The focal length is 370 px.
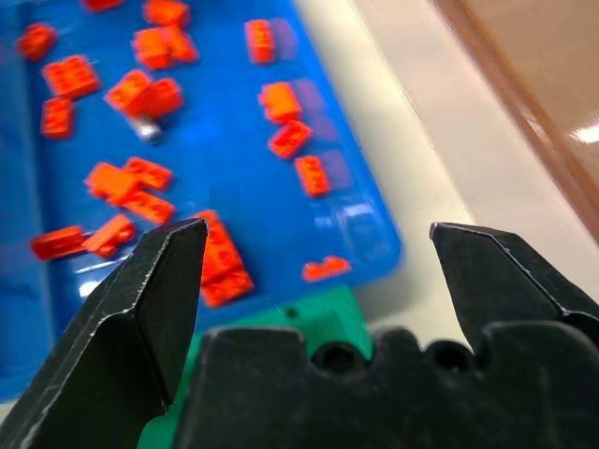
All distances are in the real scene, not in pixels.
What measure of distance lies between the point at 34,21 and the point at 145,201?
21.4 cm

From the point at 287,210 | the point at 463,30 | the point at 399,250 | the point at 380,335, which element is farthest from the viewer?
the point at 463,30

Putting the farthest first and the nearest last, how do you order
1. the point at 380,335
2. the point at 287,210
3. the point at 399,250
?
the point at 287,210 → the point at 399,250 → the point at 380,335

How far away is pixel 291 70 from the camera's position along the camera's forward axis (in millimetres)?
323

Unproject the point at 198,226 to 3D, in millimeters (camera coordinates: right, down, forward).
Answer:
(-25, 1, 94)

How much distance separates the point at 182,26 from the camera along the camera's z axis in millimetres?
336

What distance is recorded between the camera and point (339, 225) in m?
0.280

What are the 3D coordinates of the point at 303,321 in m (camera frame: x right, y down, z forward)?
(0.004, 0.051, 0.190)

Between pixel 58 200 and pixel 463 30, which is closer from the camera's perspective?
pixel 58 200

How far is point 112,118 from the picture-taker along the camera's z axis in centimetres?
30.2

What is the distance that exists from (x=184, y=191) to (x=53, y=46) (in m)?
0.188

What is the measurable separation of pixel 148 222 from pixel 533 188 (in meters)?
0.320

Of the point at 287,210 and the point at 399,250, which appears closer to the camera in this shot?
the point at 399,250

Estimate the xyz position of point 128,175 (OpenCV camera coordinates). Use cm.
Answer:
(-12.2, -3.4, 26.8)

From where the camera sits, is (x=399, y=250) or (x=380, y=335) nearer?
(x=380, y=335)

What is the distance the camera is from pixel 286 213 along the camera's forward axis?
0.282 m

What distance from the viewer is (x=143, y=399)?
6.4cm

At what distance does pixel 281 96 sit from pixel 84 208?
0.174 m

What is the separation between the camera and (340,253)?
0.271 m

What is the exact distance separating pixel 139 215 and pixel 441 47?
1.072 feet

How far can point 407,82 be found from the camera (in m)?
0.351

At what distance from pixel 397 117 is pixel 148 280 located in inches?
12.29

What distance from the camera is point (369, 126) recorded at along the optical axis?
32.4cm
